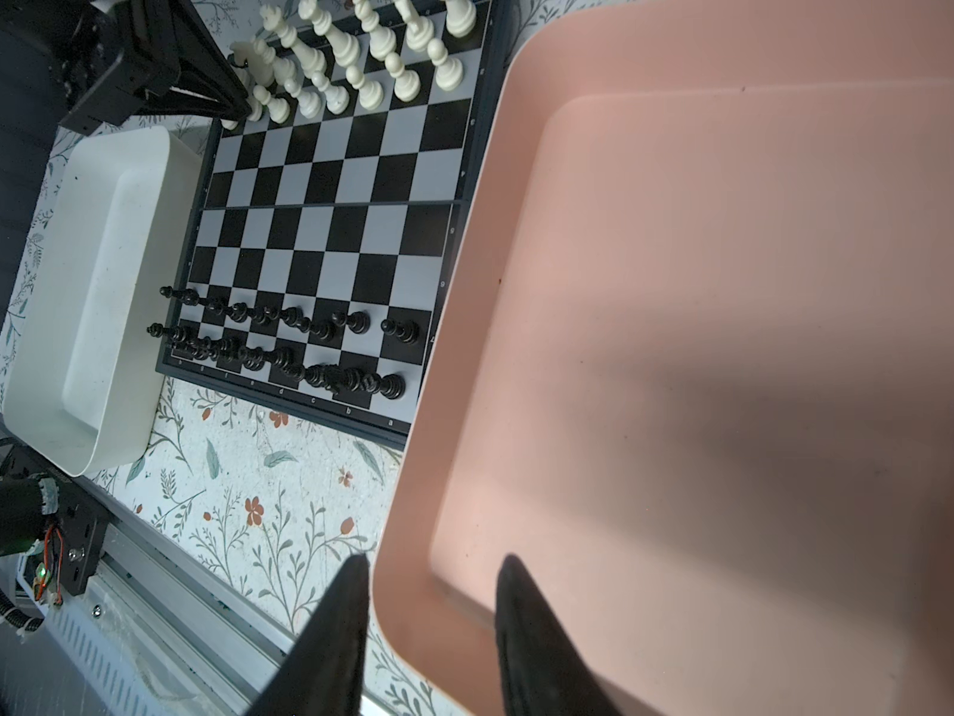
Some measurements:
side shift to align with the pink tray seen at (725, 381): right: 12 cm
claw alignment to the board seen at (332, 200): left: 6 cm and up: 5 cm
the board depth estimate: 25 cm
